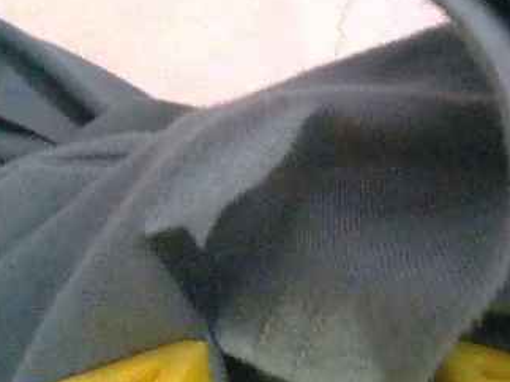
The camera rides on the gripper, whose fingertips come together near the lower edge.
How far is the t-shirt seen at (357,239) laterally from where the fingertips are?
Right 0.5 centimetres.
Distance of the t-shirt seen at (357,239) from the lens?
8.2 centimetres.
